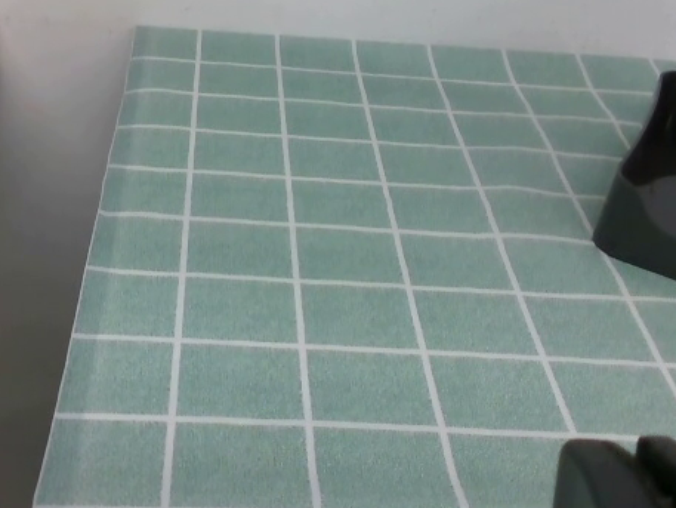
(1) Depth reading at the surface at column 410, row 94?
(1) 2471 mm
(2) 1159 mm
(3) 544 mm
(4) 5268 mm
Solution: 3
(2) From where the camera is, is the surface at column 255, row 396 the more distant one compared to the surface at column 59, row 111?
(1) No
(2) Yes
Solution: 1
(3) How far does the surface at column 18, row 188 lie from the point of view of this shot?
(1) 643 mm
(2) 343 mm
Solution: 1
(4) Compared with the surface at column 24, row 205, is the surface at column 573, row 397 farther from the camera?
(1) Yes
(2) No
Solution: 2
